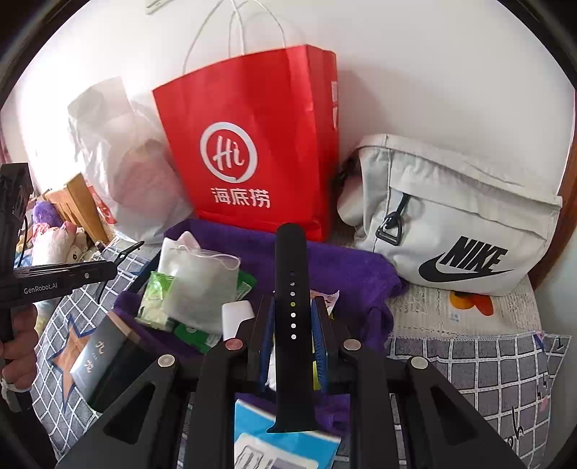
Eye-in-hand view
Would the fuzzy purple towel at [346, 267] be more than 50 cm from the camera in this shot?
no
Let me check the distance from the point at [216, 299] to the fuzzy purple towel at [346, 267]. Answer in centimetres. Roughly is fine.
17
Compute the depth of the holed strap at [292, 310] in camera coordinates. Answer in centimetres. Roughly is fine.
12
